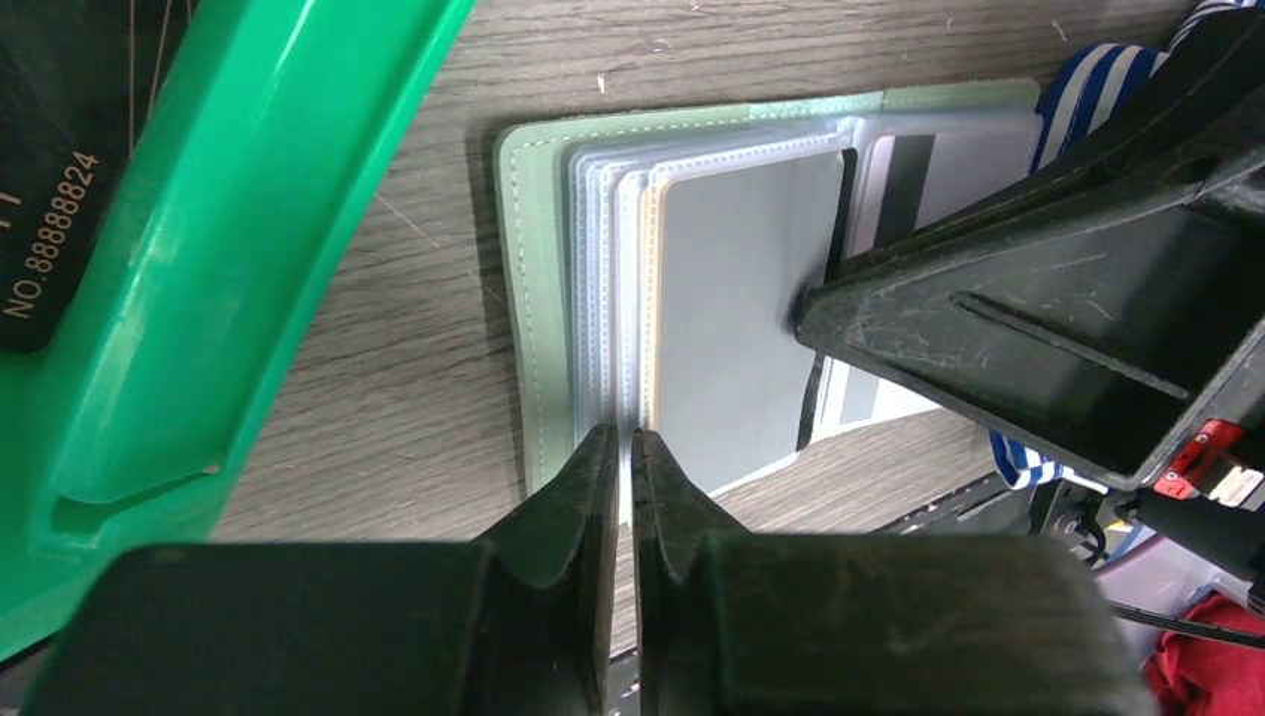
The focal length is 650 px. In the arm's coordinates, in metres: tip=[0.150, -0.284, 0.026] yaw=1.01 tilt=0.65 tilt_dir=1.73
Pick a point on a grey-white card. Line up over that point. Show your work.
Grey-white card: pixel (749, 217)
Where the gripper would land: (596, 414)
Offset right in the image ≈ 0.033 m
Offset up in the image ≈ 0.048 m
Image right, in the arm's axes = (cos(yaw), sin(yaw)) = (cos(1.01), sin(1.01)) = (0.532, 0.847)
Image up, in the arm's axes = (-sin(yaw), cos(yaw)) = (-0.847, 0.532)
Move = offset right × image right + offset up × image up = 0.033 × (0.532, 0.847) + 0.048 × (-0.847, 0.532) = (-0.023, 0.053) m
Goal = tip + move = (0.150, -0.284) + (-0.023, 0.053) = (0.127, -0.231) m
Length of the move = √((-0.023)² + 0.053²) = 0.058 m
Lined up already (within 0.02 m)? 0.058 ≥ 0.02, so no
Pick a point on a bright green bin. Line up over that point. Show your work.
Bright green bin: pixel (133, 403)
Where the gripper would land: (596, 414)
Offset right in the image ≈ -0.078 m
Offset up in the image ≈ 0.048 m
Image right, in the arm's axes = (cos(yaw), sin(yaw)) = (cos(1.01), sin(1.01)) = (0.532, 0.847)
Image up, in the arm's axes = (-sin(yaw), cos(yaw)) = (-0.847, 0.532)
Move = offset right × image right + offset up × image up = -0.078 × (0.532, 0.847) + 0.048 × (-0.847, 0.532) = (-0.082, -0.041) m
Goal = tip + move = (0.150, -0.284) + (-0.082, -0.041) = (0.068, -0.325) m
Length of the move = √((-0.082)² + (-0.041)²) = 0.092 m
Lined up already (within 0.02 m)? 0.092 ≥ 0.02, so no
